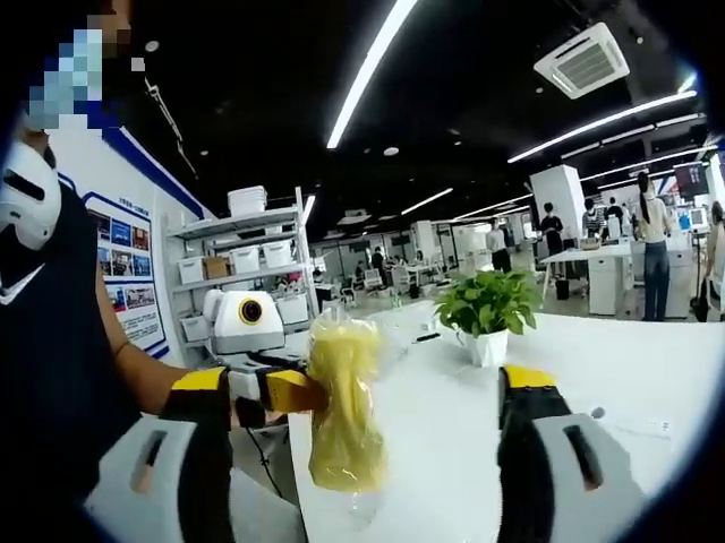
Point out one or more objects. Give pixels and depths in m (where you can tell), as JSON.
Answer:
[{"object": "table", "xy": [634, 385]}, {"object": "potted plant", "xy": [487, 311], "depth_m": 0.587}]

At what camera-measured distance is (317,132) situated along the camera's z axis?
2.527 meters

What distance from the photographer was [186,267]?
1857 millimetres

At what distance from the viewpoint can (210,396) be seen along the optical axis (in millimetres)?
72

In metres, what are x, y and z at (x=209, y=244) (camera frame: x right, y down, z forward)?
(-2.400, -0.355, 3.130)

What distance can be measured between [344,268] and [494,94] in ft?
15.787

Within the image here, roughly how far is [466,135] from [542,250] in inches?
116.29

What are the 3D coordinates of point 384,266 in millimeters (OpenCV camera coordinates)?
(490, -35, 5784)

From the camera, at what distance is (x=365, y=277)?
5.800 m

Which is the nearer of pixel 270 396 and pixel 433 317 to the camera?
pixel 270 396

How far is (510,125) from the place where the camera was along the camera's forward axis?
98.44 inches

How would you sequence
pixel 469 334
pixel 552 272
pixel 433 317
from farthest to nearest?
1. pixel 552 272
2. pixel 433 317
3. pixel 469 334

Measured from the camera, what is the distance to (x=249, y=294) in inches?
9.02

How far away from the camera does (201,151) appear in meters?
2.115

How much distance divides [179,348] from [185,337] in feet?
0.454

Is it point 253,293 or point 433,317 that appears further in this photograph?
point 433,317

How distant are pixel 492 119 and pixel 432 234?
3344 millimetres

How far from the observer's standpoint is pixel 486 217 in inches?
205.52
